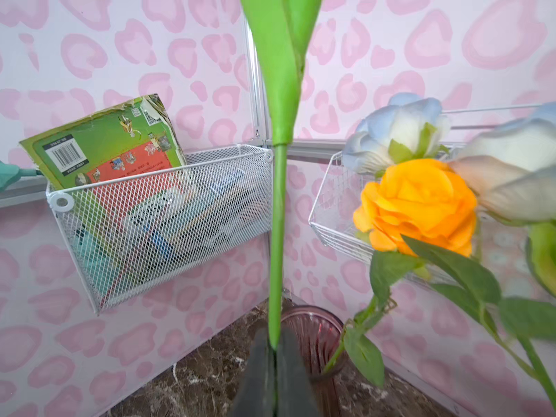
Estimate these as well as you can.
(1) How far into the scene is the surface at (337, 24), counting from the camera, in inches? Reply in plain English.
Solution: The depth of the surface at (337, 24) is 16.0in.
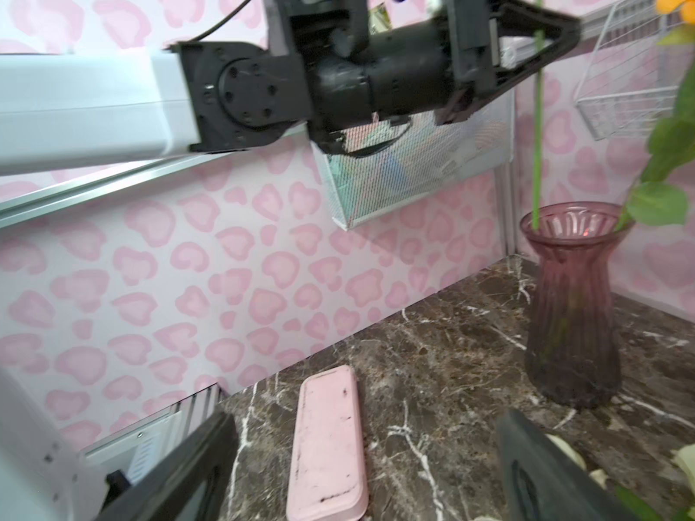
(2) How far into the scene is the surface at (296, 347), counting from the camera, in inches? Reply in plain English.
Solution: The depth of the surface at (296, 347) is 25.1in.
